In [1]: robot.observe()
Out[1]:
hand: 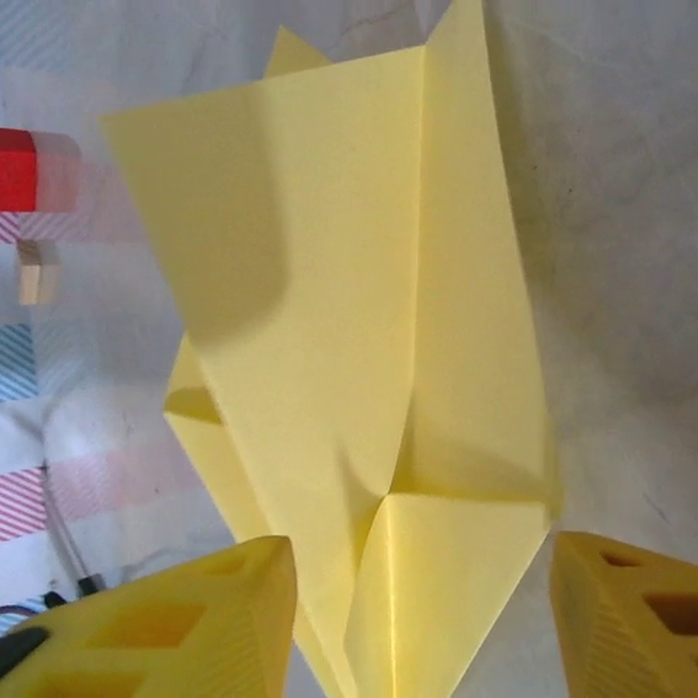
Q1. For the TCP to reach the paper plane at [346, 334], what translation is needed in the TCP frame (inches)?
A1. 0.6 inches left, 0.9 inches up, 1.6 inches forward

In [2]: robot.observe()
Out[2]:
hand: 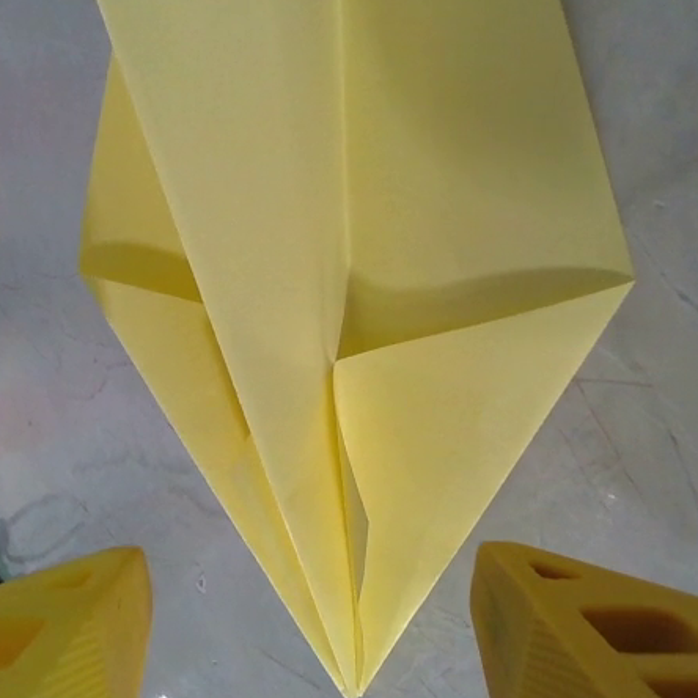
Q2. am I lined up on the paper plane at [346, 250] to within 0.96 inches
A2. no

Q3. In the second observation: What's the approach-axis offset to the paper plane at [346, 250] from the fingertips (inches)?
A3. around 1.5 inches

